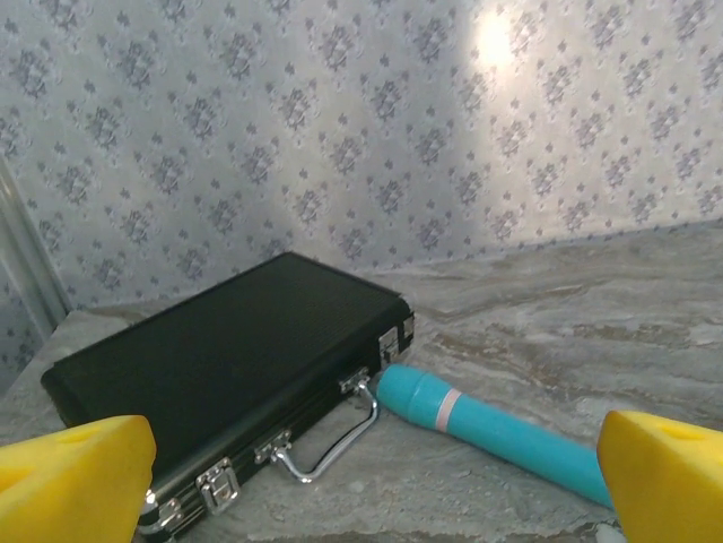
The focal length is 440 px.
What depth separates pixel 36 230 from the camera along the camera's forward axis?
0.577m

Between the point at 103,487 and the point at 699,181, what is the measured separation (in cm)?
85.2

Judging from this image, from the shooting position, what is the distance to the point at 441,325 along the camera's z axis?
521mm

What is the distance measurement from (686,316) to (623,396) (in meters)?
0.173

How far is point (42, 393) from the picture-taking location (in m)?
0.464

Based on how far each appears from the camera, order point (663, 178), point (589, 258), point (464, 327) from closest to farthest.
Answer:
point (464, 327) → point (589, 258) → point (663, 178)

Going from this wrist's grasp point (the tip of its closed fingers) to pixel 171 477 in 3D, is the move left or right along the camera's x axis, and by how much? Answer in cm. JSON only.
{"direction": "left", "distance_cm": 13.2}

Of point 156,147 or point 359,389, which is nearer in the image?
point 359,389

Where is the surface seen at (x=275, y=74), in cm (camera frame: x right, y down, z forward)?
(-11.1, -23.9, 53.4)

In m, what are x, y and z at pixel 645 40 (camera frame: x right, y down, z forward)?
(0.366, -0.305, 0.576)

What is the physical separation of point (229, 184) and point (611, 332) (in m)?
0.498

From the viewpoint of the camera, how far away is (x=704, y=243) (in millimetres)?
646

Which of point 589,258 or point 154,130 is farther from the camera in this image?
point 589,258

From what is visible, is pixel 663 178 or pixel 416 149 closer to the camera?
pixel 416 149

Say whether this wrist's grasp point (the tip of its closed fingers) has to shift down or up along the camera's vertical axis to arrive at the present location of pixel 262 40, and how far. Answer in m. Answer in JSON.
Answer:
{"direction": "up", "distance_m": 0.306}

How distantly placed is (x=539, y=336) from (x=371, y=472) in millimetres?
247

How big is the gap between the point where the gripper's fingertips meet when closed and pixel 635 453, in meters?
0.050

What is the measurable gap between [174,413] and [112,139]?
0.377 meters

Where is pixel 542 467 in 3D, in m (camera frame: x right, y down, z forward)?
(0.130, 0.145, 0.326)

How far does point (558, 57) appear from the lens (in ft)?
1.874

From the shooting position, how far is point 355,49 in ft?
1.750

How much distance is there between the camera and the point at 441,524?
314 millimetres

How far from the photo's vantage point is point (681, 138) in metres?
0.649

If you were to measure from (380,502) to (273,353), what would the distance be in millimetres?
150

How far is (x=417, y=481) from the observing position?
34.5cm

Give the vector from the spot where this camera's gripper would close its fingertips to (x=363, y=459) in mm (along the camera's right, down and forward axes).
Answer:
(-4, 120, 273)

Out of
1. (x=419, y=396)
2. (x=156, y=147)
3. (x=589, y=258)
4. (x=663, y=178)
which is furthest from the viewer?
(x=663, y=178)
